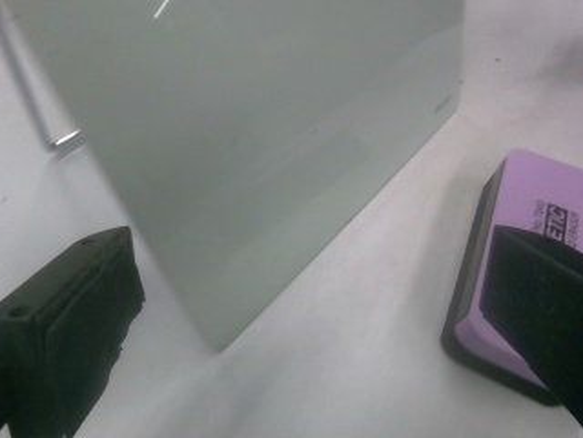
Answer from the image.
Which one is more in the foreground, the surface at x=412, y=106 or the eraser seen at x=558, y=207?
The eraser seen at x=558, y=207
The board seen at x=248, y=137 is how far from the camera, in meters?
0.129m
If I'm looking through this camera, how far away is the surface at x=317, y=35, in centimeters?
14.0cm
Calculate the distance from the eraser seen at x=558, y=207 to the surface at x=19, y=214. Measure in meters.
0.252m
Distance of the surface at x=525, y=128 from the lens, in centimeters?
25.5cm
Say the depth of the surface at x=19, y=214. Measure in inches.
7.3in
